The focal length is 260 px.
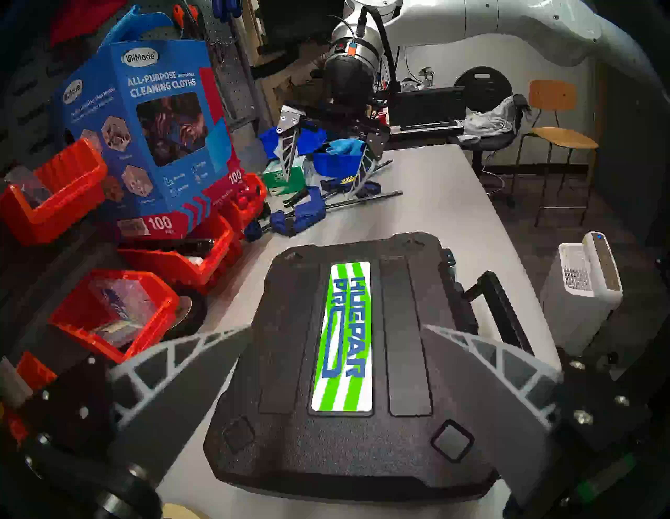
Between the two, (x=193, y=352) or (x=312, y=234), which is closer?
(x=193, y=352)

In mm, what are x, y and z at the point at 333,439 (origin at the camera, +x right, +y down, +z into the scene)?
(-1, 115, 154)

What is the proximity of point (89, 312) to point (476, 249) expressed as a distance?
60.2 cm

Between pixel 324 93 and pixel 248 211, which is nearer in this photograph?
pixel 324 93

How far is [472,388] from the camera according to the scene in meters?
0.072

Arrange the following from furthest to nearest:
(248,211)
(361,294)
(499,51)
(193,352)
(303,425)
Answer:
(499,51)
(248,211)
(361,294)
(303,425)
(193,352)

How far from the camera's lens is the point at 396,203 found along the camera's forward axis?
0.580 m

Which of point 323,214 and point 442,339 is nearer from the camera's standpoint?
point 442,339

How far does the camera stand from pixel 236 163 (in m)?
0.415

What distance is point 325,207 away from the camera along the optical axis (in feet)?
2.005

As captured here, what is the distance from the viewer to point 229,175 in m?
0.398

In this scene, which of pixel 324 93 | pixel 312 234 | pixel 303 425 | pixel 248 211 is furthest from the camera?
pixel 312 234

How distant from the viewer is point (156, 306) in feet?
0.969

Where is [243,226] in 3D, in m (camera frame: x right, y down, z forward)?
(-0.163, -0.061, 0.448)

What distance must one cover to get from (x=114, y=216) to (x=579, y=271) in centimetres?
144.3

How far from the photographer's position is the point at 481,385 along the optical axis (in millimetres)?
67

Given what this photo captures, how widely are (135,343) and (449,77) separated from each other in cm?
260.8

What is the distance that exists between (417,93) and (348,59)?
0.868 m

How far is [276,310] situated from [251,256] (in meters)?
0.321

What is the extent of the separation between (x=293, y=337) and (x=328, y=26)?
0.740 metres

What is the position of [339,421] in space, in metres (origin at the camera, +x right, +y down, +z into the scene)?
(0.003, 0.108, 0.162)

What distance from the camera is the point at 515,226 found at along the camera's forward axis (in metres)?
1.735

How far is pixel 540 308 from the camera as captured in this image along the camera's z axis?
0.310 meters
